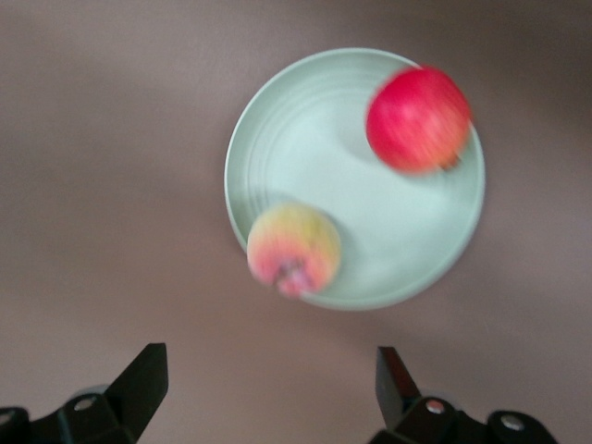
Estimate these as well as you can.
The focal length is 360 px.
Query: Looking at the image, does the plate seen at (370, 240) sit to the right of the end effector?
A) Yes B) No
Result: A
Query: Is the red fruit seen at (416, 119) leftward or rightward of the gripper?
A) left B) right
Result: B
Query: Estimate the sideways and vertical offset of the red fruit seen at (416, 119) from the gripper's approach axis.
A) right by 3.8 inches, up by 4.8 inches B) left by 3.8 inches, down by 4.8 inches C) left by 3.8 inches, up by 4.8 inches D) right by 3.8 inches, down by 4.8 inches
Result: A
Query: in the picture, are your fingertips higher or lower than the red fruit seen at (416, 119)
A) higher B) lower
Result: B
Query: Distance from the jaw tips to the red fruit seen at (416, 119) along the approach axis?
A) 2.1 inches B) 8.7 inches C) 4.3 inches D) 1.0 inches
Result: C
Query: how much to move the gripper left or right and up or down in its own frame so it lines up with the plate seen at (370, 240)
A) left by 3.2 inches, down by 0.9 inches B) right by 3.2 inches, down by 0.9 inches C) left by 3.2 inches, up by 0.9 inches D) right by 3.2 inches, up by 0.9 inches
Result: D
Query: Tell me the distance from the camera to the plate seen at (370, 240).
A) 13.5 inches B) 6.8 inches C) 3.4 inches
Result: A
